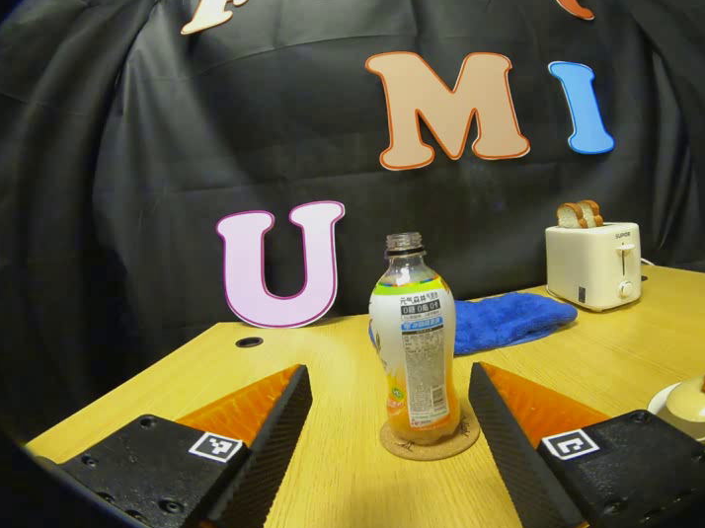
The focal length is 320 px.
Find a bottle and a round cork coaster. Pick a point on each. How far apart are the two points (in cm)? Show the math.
Bottle: pixel (411, 301), depth ≈ 19.0 cm
Round cork coaster: pixel (415, 451), depth ≈ 20.7 cm
Gap in the image plane ≈ 16.3 cm
Depth gap = 20.7 - 19.0 = 1.7 cm
Distance = √(gap in the image plane² + depth gap²) = √(16.3² + 1.7²) = 16.4 cm
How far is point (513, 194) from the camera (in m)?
0.660
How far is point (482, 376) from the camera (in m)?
0.131
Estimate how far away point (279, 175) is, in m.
0.625
